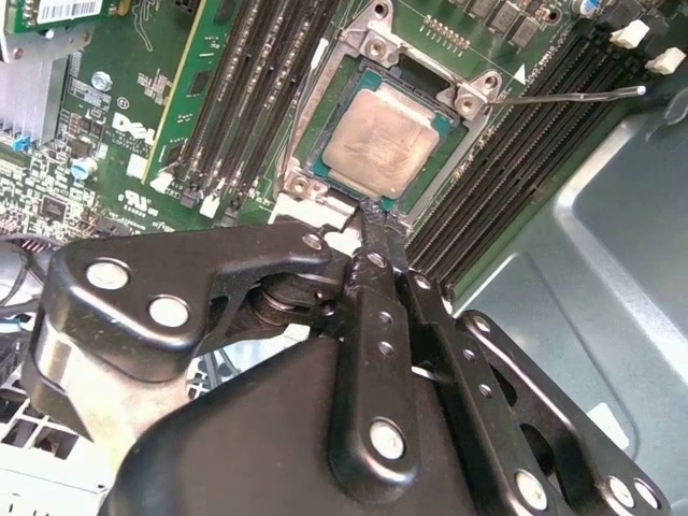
Query: Tell me the distance from the viewpoint to point [304, 275].
Result: Approx. 10.9 centimeters
Query: Tell me the distance from the viewpoint to point [321, 415].
Result: Approx. 6.8 centimeters
Query: Tell me the distance from the viewpoint to point [423, 390].
Result: Approx. 8.6 centimeters
Query: Tell me the distance from the viewpoint to point [432, 227].
Result: Approx. 22.3 centimeters
